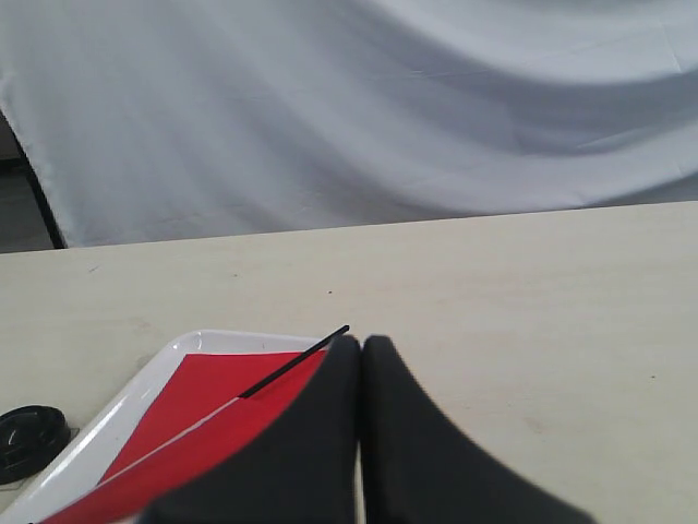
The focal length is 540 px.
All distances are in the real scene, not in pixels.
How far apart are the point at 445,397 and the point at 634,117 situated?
0.983m

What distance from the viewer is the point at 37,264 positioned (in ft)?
2.352

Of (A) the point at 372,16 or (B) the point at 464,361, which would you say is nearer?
(B) the point at 464,361

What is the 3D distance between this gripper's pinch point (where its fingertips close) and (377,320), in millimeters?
398

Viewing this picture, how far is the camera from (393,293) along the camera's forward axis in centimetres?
55.6

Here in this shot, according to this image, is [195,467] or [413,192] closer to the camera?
[195,467]

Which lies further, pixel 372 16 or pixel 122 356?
pixel 372 16

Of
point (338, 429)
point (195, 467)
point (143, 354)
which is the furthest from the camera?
point (143, 354)

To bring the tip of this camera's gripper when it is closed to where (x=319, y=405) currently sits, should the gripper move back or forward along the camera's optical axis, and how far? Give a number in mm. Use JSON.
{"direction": "back", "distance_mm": 35}

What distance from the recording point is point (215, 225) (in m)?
1.238

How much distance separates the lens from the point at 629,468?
340 mm

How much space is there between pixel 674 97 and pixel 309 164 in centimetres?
77.7

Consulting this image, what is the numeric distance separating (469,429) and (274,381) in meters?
0.161

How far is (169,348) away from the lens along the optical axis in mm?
489

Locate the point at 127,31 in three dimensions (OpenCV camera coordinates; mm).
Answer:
(-426, -402, 1048)

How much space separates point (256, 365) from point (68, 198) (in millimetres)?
1015

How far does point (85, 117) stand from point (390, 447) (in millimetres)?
1247

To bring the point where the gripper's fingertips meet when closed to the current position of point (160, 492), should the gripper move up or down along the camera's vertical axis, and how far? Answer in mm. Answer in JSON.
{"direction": "down", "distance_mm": 130}

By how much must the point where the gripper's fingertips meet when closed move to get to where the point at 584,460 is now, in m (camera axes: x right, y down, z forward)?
(0.151, 0.108, 0.230)

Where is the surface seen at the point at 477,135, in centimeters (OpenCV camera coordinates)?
(27.0, -21.5, 112.3)

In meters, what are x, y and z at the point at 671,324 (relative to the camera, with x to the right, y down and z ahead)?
(0.275, 0.073, 0.461)

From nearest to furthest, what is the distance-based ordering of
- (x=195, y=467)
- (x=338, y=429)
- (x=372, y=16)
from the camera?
1. (x=338, y=429)
2. (x=195, y=467)
3. (x=372, y=16)

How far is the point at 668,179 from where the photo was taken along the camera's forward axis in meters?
1.222

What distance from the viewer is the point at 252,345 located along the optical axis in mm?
489

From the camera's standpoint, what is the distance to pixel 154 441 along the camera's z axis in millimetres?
400

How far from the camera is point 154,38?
3.442 ft

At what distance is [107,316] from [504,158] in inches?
33.98
